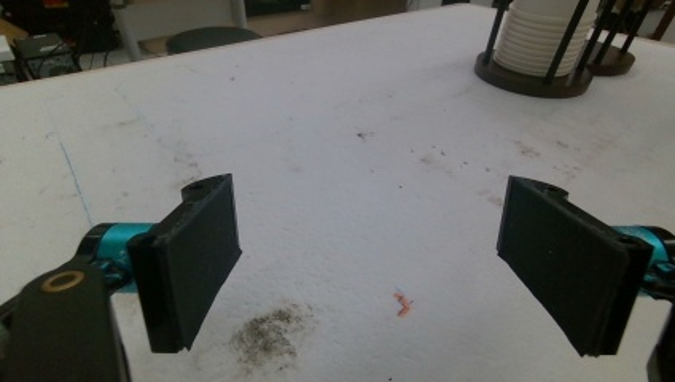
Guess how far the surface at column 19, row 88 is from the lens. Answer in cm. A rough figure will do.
30 cm
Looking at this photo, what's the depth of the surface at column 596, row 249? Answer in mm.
65 mm
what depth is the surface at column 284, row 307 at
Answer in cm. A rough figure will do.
14 cm
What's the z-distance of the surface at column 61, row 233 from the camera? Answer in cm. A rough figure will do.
17 cm
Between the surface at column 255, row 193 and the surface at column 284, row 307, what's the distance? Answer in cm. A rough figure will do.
8 cm
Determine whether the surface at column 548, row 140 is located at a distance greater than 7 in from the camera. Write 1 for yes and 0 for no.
1
